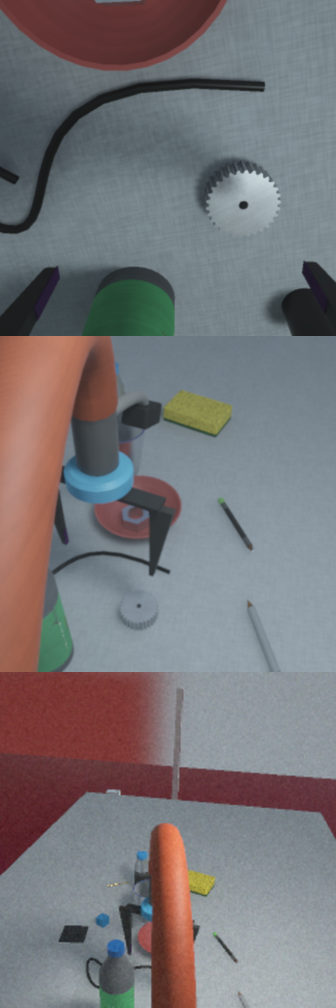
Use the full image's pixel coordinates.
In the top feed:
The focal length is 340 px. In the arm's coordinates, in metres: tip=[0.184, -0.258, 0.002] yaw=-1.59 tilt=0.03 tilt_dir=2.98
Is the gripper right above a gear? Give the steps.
Gear: at (236, 190)
Where the gripper would land: (181, 187)
Gap right in the image ≈ 0.035 m
Gap up in the image ≈ 0.006 m
Image right, in the arm's axes = (cos(yaw), sin(yaw)) = (cos(-1.59), sin(-1.59)) = (-0.019, -1.000)
Image up, in the arm's axes = (-sin(yaw), cos(yaw)) = (1.000, -0.019)
Move = gap right × image right + gap up × image up = 0.035 × (-0.019, -1.000) + 0.006 × (1.000, -0.019) = (0.005, -0.035) m
New position = tip + move = (0.184, -0.258) + (0.005, -0.035) = (0.189, -0.293) m
Length of the move = √(0.005² + (-0.035)²) = 0.035 m
Lined up (within 0.02 m)? 0.035 ≥ 0.02, so no
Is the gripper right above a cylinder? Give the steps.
Cylinder: at (312, 332)
Where the gripper would land: (181, 187)
Gap right in the image ≈ 0.089 m
Gap up in the image ≈ -0.091 m
Image right, in the arm's axes = (cos(yaw), sin(yaw)) = (cos(-1.59), sin(-1.59)) = (-0.019, -1.000)
Image up, in the arm's axes = (-sin(yaw), cos(yaw)) = (1.000, -0.019)
Move = gap right × image right + gap up × image up = 0.089 × (-0.019, -1.000) + (-0.091) × (1.000, -0.019) = (-0.093, -0.087) m
New position = tip + move = (0.184, -0.258) + (-0.093, -0.087) = (0.091, -0.345) m
Length of the move = √((-0.093)² + (-0.087)²) = 0.127 m
Lined up (within 0.02 m)? 0.127 ≥ 0.02, so no
